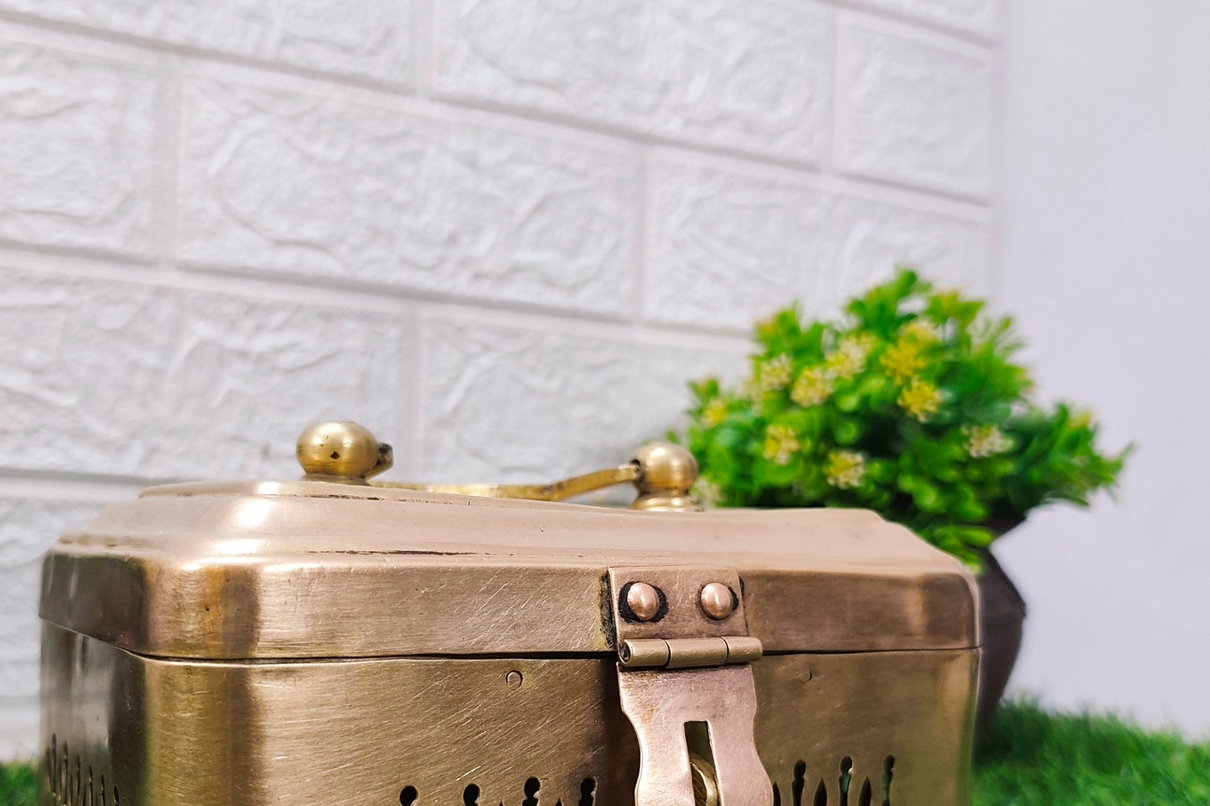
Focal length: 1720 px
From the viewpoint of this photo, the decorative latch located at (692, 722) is 37.0 cm away.
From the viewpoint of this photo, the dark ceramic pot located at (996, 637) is 66.5 cm away.
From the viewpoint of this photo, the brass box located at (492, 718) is 35.5 cm away.
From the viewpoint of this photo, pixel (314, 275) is 66.5 cm away.
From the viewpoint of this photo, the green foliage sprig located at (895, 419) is 65.1 cm away.
